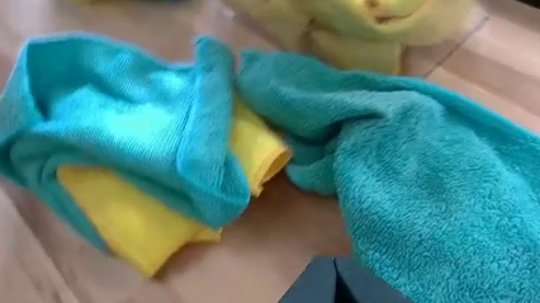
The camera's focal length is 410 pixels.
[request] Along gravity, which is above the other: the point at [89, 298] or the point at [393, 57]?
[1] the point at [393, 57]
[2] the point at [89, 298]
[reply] [1] the point at [393, 57]
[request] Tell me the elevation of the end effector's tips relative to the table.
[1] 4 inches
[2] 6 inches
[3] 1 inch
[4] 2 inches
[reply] [2] 6 inches
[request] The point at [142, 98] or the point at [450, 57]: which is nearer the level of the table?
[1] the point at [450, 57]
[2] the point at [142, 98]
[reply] [1] the point at [450, 57]
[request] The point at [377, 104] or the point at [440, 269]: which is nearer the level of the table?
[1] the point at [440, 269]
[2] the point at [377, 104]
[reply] [1] the point at [440, 269]
